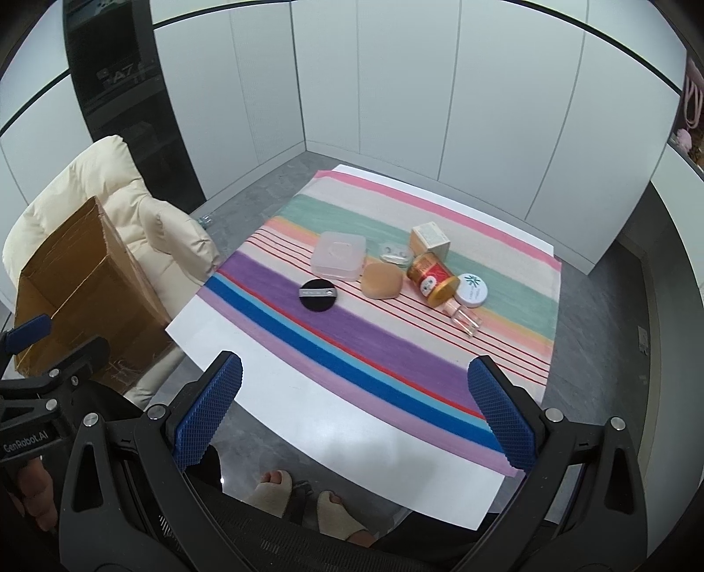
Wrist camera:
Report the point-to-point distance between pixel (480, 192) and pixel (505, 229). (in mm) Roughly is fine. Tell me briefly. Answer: approx 747 mm
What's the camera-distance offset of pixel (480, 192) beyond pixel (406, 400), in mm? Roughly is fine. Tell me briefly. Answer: 809 mm.
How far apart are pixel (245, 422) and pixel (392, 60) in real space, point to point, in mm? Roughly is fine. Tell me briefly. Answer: Somewhere around 1475 mm.
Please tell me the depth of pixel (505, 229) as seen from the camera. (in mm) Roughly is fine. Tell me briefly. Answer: Approximately 490 mm.
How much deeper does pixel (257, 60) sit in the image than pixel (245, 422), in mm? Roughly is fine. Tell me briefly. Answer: Roughly 281 mm farther from the camera.
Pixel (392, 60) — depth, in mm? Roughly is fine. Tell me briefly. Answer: Close to 889 mm.
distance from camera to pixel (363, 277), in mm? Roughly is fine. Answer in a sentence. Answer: I'd estimate 410 mm.
